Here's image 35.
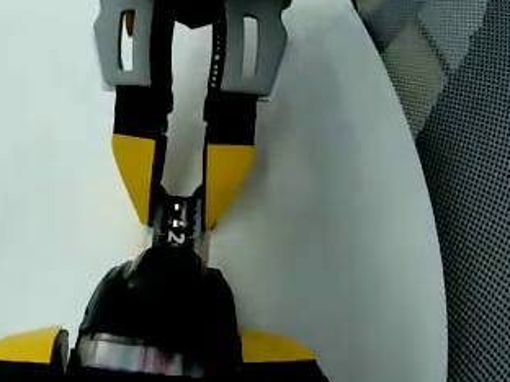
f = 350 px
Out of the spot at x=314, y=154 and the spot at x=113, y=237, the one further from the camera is the spot at x=314, y=154.
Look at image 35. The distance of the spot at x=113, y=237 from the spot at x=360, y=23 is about 304 millimetres.
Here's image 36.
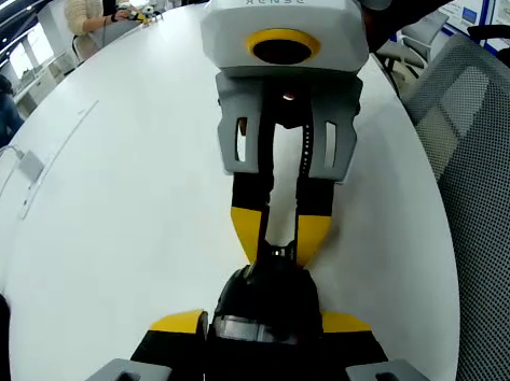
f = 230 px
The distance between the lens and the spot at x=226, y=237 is 187 millimetres.
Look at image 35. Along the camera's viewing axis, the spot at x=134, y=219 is 177 millimetres out.
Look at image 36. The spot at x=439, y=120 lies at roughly 224 millimetres from the camera.
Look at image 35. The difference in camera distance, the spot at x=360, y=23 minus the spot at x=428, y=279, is 115 millimetres.
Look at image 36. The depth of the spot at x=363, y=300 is 145 millimetres.
